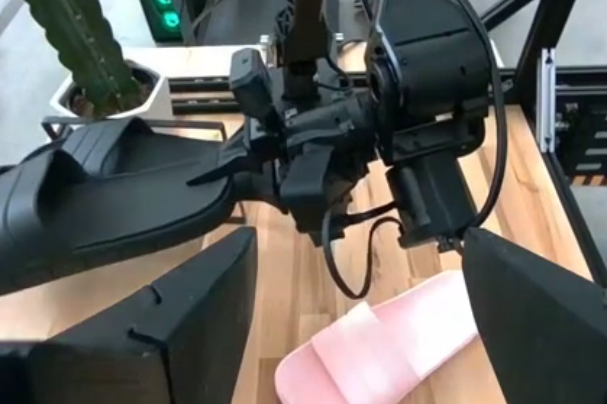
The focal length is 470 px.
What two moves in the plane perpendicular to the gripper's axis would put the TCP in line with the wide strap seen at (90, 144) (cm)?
24.6 centimeters left / 7.8 centimeters down
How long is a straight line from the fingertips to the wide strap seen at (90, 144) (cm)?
43.2 centimeters
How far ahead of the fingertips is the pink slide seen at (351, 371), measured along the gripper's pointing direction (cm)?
28.5 centimeters
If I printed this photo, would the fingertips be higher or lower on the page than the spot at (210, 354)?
Higher
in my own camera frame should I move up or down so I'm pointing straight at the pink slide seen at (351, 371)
Down
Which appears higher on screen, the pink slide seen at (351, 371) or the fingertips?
The fingertips
